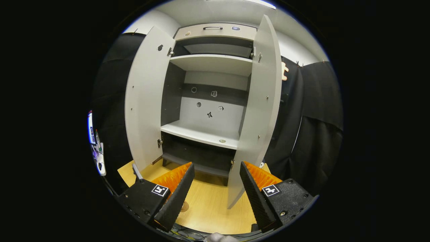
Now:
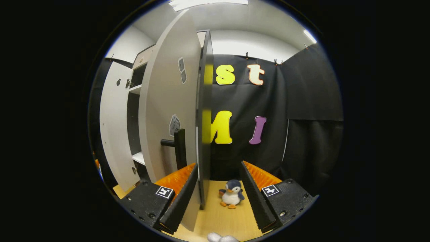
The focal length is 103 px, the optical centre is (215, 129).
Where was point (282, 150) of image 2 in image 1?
[293, 141]
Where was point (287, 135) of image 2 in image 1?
[299, 129]
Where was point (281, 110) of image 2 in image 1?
[297, 106]
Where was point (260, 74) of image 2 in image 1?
[285, 71]
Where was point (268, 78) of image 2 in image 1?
[291, 76]
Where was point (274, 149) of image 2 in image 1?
[287, 139]
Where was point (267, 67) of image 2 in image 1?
[290, 66]
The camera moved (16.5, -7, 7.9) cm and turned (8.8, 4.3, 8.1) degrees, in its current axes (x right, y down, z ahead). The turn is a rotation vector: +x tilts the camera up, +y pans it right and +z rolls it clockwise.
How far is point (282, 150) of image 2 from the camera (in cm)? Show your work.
Match in image 1: (293, 141)
Lens distortion: too large to triangulate
Depth by eye ~ 87.2 cm
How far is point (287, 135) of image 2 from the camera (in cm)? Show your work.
Match in image 1: (299, 129)
Lens distortion: too large to triangulate
Depth by eye ~ 83.9 cm
